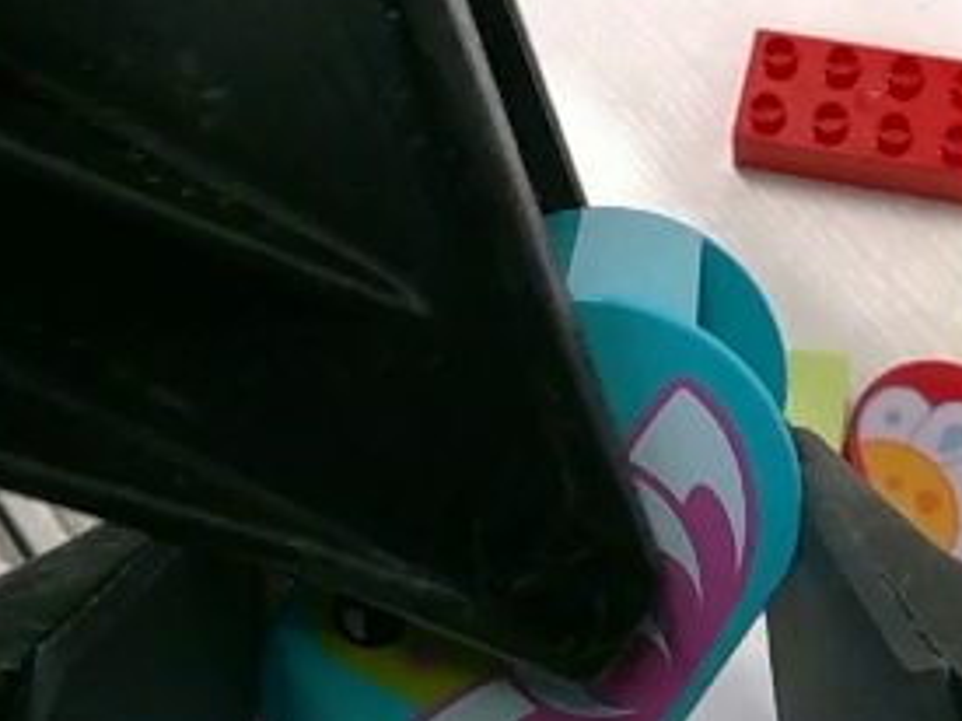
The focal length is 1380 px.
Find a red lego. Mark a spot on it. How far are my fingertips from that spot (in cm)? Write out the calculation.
Where the fingertips would meet: at (522, 461), depth ≈ 14.9 cm
Red lego: at (851, 117), depth ≈ 34.5 cm
Ahead = object depth - fingertip depth = 34.5 - 14.9 = 19.6 cm
Right of the fingertips ≈ 7.5 cm
Down from the fingertips ≈ -6.1 cm
Total distance = √(ahead² + right² + down²) = √(19.6² + 7.5² + (-6.1)²) = 21.9 cm
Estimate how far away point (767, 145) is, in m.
0.35
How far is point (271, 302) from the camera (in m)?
0.10
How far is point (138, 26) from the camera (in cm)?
9.5
